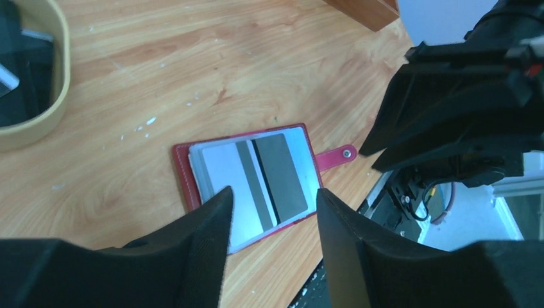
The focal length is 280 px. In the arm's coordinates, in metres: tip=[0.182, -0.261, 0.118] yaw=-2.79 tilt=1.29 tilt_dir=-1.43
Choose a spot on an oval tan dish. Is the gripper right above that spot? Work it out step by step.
Oval tan dish: at (42, 16)
Where the gripper would land: (199, 213)
Gap right in the picture: about -0.131 m
Gap up in the picture: about 0.109 m
Picture right, in the arm's axes = (cos(yaw), sin(yaw)) = (cos(-2.79), sin(-2.79)) = (-0.939, -0.344)
Picture up, in the arm's axes = (-sin(yaw), cos(yaw)) = (0.344, -0.939)
Move = gap right * picture right + gap up * picture up = -0.131 * (-0.939, -0.344) + 0.109 * (0.344, -0.939) = (0.161, -0.057) m
Goal = tip + move = (0.182, -0.261) + (0.161, -0.057) = (0.343, -0.318) m
Distance to move = sqrt(0.161^2 + (-0.057)^2) = 0.171 m
Lined up (within 0.02 m)? 0.171 >= 0.02, so no
